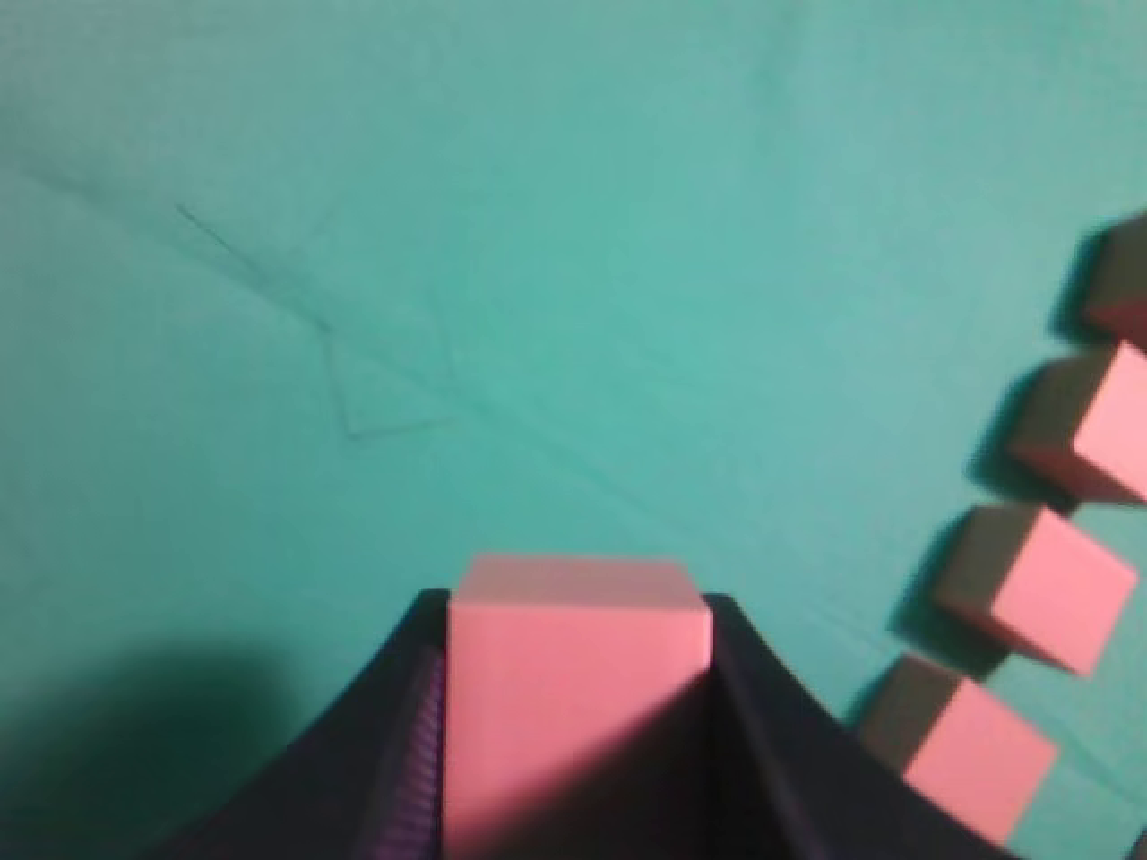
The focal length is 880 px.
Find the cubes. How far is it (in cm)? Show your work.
Pixel: (1038, 583)
Edge pixels: (1001, 644), (1066, 520)
Size in pixels = √((1066 − 1001)² + (644 − 520)²) = 140 px
True size ≈ 3.8 cm
Distance from the camera = focal length × true size / size in pixels = 880 × 3.8 / 140 = 23.9 cm
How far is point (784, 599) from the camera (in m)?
0.244
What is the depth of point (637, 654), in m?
0.099
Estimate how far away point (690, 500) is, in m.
0.242
